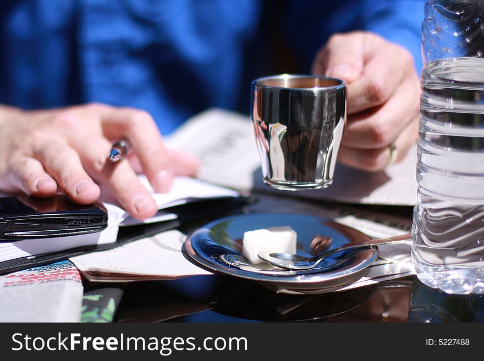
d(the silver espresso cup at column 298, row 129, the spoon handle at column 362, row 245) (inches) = 3.1
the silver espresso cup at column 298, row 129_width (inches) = 2.5
